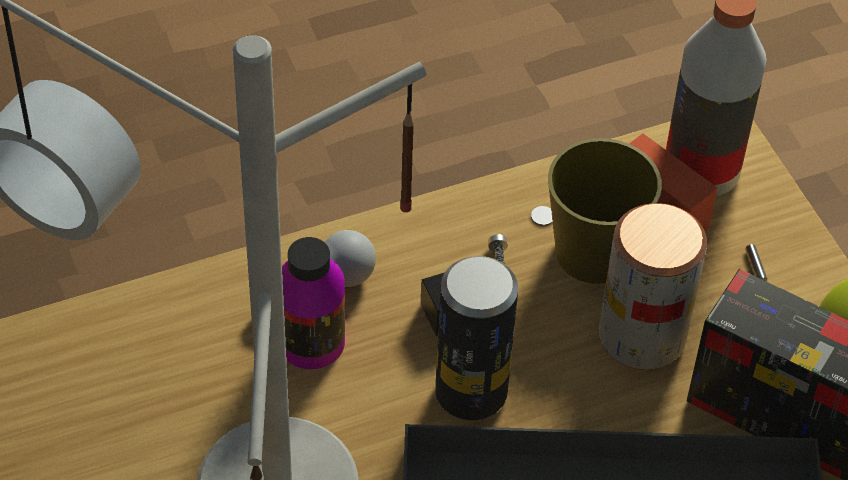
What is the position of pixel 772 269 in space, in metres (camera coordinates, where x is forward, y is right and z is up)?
(1.548, 0.270, -0.023)

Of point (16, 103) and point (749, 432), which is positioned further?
point (749, 432)

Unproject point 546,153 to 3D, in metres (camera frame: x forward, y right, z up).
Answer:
(2.588, 0.159, 0.112)

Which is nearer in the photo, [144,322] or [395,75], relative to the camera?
[395,75]

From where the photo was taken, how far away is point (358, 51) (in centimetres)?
269.4

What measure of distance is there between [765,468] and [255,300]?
0.42 metres

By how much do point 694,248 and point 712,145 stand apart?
0.539ft

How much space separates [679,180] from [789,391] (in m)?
0.22

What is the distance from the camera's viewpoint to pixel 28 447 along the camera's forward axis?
142.9cm

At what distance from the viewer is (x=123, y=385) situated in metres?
1.47

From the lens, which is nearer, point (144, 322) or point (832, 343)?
point (832, 343)

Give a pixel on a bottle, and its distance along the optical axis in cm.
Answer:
(718, 94), 149.8 cm

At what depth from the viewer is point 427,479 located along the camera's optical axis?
1417 millimetres

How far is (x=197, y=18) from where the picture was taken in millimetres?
2725

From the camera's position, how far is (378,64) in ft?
8.79

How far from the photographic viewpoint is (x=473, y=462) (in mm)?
1427

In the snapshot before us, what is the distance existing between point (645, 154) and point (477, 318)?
0.762 ft

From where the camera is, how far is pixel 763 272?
5.037 ft
